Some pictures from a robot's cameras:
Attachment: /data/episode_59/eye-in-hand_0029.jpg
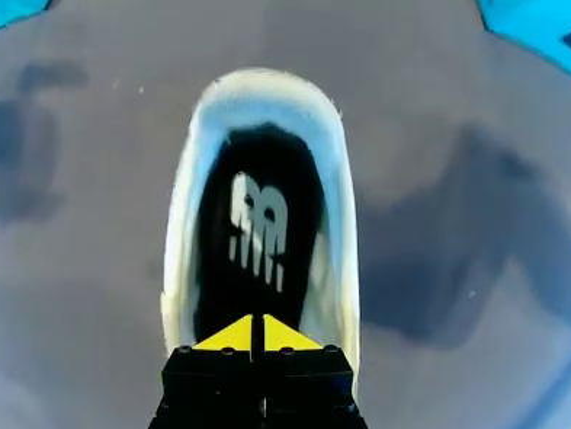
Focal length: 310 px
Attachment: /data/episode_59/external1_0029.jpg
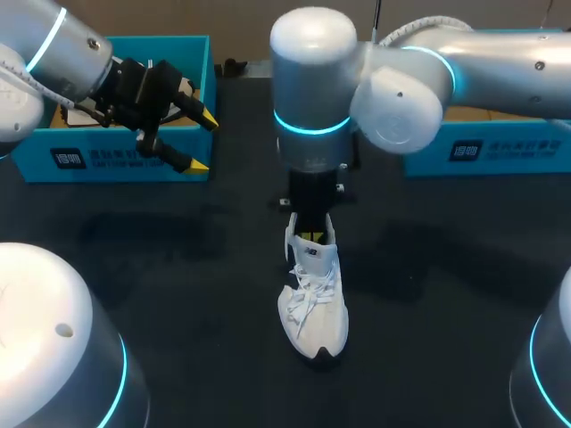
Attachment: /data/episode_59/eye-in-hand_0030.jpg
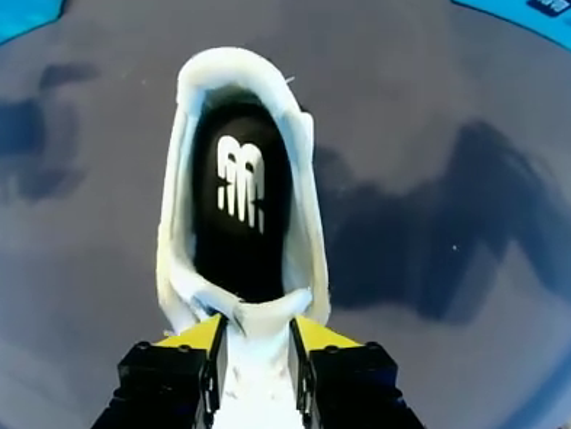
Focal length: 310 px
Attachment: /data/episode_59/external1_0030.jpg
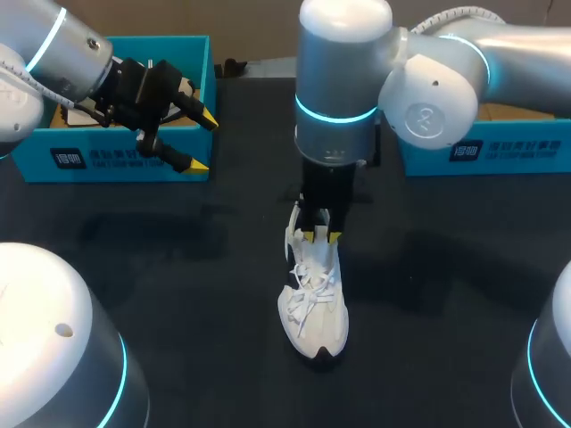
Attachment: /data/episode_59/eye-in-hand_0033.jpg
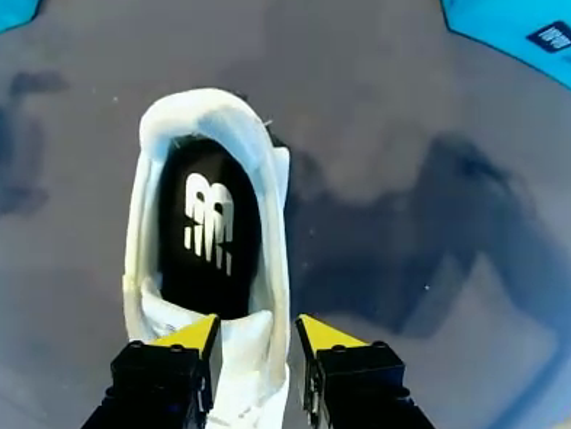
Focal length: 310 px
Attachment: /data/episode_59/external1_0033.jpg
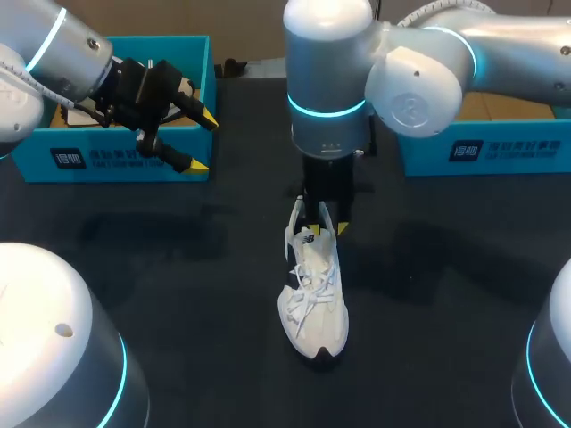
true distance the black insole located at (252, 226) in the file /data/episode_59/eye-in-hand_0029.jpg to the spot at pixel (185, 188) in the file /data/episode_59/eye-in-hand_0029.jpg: 1.7 inches
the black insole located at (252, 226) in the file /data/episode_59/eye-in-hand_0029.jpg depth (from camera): 5.6 inches
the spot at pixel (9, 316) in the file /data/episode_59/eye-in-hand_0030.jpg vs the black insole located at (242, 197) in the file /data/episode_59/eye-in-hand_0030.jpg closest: the black insole located at (242, 197) in the file /data/episode_59/eye-in-hand_0030.jpg
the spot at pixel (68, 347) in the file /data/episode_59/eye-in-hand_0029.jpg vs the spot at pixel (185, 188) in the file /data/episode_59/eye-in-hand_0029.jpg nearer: the spot at pixel (185, 188) in the file /data/episode_59/eye-in-hand_0029.jpg
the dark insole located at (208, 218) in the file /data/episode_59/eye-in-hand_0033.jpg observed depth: 6.8 inches
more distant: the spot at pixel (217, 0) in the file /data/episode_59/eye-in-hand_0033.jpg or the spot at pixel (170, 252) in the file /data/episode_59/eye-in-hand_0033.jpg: the spot at pixel (217, 0) in the file /data/episode_59/eye-in-hand_0033.jpg
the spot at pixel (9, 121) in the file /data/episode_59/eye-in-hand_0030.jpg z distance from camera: 8.2 inches
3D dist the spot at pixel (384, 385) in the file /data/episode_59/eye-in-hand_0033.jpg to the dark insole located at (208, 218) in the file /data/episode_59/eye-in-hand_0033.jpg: 5.2 inches
